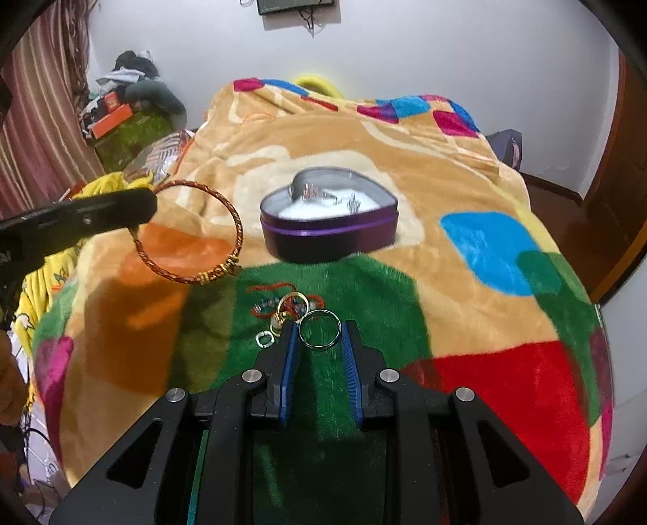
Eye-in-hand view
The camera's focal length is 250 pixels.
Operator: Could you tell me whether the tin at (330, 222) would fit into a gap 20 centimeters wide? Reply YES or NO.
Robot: YES
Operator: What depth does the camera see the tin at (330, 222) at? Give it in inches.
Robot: 6.2 inches
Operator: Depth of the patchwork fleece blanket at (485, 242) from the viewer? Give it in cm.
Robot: 17.4 centimeters
